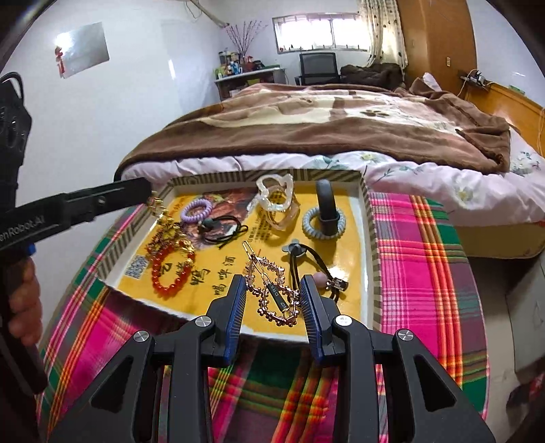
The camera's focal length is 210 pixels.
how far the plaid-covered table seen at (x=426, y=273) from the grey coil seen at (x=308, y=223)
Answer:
15.0 cm.
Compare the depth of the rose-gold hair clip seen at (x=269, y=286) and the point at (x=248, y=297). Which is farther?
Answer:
The point at (x=248, y=297).
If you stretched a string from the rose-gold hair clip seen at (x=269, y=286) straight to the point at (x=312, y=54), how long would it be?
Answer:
266.4 cm.
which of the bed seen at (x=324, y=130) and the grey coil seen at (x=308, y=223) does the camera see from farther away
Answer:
The bed.
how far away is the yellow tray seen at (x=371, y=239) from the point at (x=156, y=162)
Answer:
67.3 cm.
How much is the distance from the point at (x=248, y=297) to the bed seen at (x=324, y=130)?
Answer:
60.4 cm.
